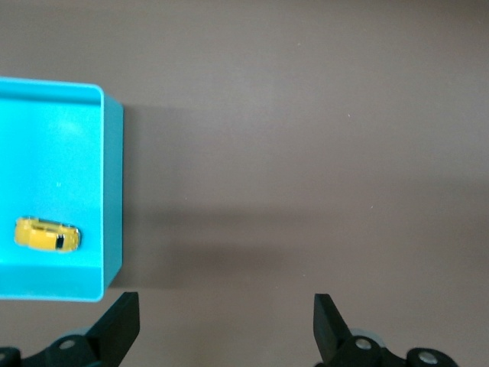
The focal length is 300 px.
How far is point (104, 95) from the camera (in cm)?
41.5
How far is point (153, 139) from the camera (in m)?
0.521
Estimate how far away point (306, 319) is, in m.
0.585
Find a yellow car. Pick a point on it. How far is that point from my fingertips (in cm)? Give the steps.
Where the fingertips would meet: pixel (228, 298), depth ≈ 16.4 cm
Yellow car: pixel (36, 233), depth ≈ 49.7 cm
Forward = object depth - fingertip depth = 49.7 - 16.4 = 33.3 cm
Right of the fingertips ≈ -34.6 cm
Down from the fingertips ≈ 1.7 cm
Total distance = √(forward² + right² + down²) = √(33.3² + (-34.6)² + 1.7²) = 48.1 cm
